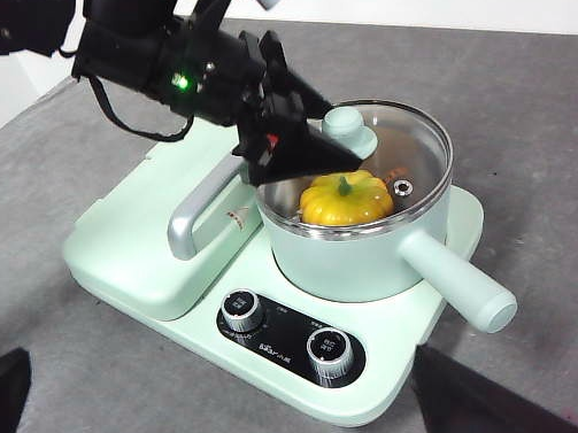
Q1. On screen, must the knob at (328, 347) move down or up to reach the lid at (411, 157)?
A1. up

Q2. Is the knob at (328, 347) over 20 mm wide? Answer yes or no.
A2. yes

